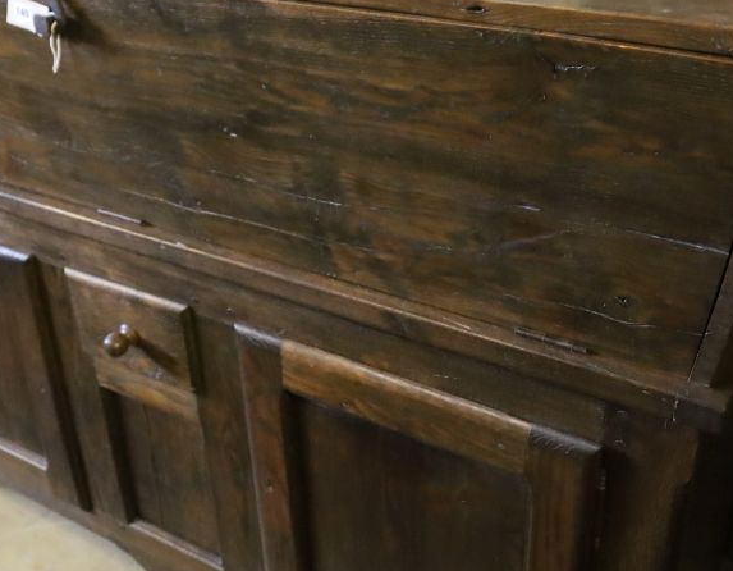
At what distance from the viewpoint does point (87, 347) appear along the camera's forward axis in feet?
4.64

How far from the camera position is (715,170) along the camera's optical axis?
0.85 meters

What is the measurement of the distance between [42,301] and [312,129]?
604mm

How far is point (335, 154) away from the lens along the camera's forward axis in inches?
40.8

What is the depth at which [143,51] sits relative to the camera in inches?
43.5

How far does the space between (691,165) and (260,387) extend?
1.96 ft

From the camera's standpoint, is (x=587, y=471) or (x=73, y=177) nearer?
(x=587, y=471)

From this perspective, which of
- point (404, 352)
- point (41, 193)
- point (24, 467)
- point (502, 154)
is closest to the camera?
point (502, 154)

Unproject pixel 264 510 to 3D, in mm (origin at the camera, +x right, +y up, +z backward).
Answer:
(-136, -297, -1352)

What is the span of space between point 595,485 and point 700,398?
6.4 inches

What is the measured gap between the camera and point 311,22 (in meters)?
0.96

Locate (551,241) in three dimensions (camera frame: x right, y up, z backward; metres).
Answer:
(0.17, 0.04, -0.96)

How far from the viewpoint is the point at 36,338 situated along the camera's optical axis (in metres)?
1.47

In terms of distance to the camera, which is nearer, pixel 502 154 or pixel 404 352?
pixel 502 154

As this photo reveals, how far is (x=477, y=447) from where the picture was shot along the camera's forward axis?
1.10m

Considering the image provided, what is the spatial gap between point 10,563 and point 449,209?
1.15m

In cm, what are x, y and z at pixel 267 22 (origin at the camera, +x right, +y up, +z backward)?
(-10, 25, -99)

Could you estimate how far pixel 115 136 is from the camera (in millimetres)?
1208

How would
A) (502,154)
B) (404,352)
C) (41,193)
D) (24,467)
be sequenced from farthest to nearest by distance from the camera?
(24,467)
(41,193)
(404,352)
(502,154)

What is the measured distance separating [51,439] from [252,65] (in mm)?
813

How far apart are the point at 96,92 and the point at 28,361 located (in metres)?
0.51

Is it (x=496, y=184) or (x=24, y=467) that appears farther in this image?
(x=24, y=467)

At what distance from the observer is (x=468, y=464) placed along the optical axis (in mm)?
1139
